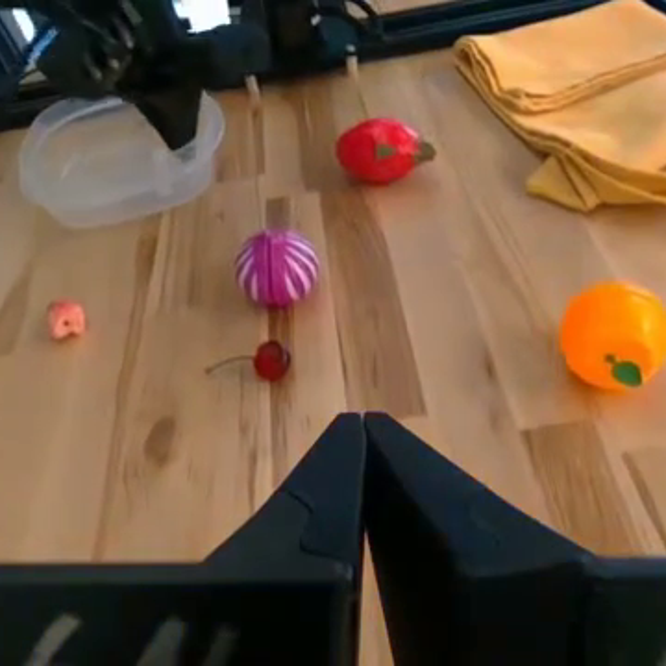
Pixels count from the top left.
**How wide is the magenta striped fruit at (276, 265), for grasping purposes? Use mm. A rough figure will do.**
53

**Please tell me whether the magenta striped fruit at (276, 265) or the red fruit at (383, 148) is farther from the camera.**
red fruit

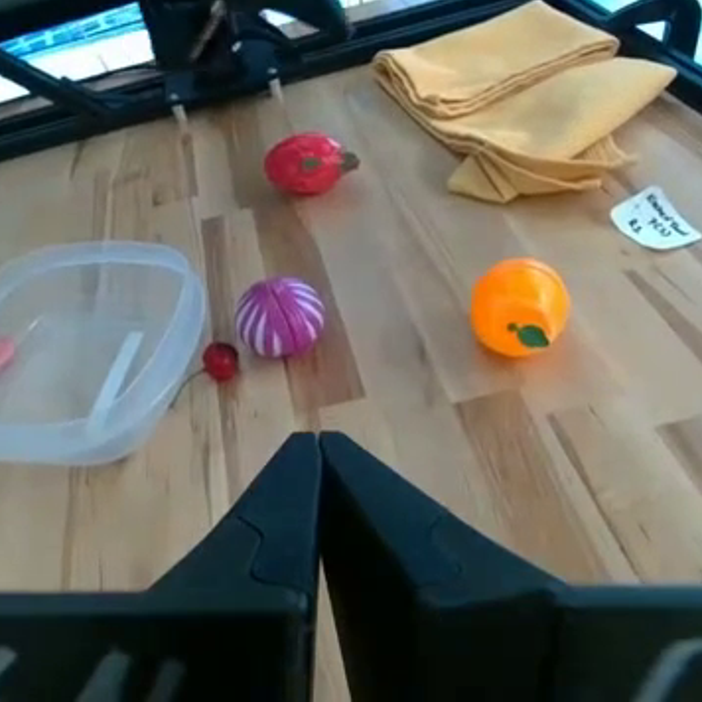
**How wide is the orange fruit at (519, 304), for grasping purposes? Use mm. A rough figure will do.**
51

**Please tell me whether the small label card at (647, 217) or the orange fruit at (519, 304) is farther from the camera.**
small label card

